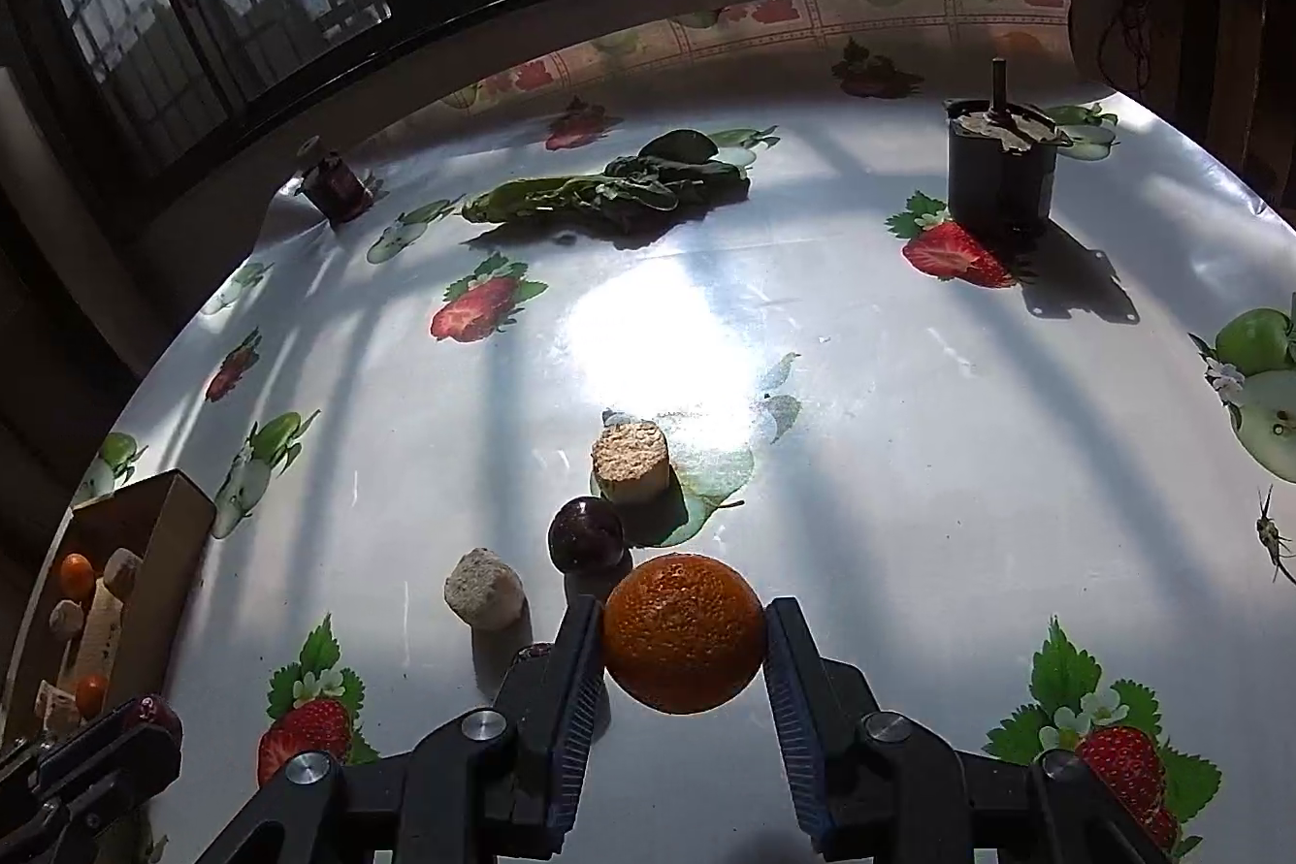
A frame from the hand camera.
Q: i want the dark plum at (x=586, y=532) where the tangerine at (x=683, y=632) is. how far left/right, up/down and forward/back in camera terms? (Unit: millimeters) Use signs: + is left and down and forward. Return JSON.
A: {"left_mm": -29, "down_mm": 9, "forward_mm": -76}
Q: Which way, left or right, should the box at (x=174, y=526) be dragged across the image to reach the tangerine? Return JSON.
A: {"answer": "right"}
Q: Please say whether the tangerine is narrow enough for gripper fingers that open to 20 mm. Return JSON.
A: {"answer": false}
Q: would the box at (x=174, y=526) travel farther from the camera or closer to it on its way to the tangerine? Return JSON.
A: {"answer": "closer"}
